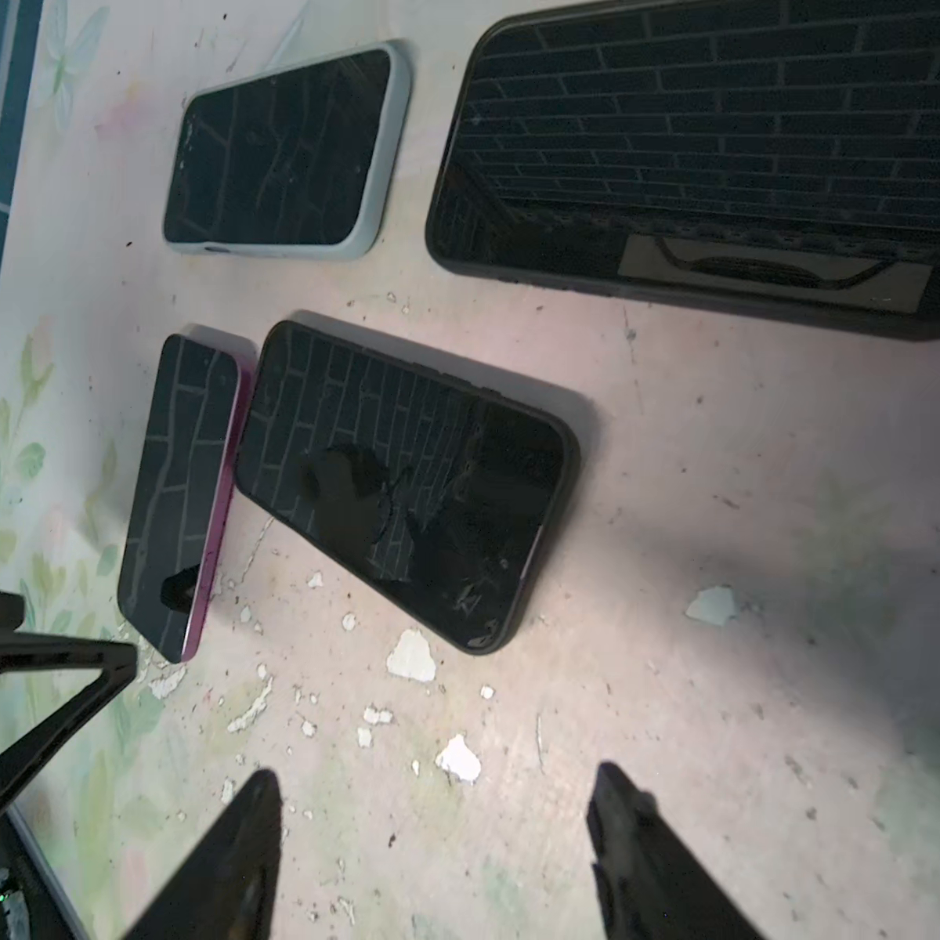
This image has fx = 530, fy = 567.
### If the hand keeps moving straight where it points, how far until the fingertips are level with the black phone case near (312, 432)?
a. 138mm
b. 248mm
a

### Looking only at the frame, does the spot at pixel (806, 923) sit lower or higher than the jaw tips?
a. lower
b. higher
a

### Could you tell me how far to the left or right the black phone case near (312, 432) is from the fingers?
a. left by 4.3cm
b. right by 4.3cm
a

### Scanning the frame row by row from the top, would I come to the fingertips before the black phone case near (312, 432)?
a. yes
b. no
b

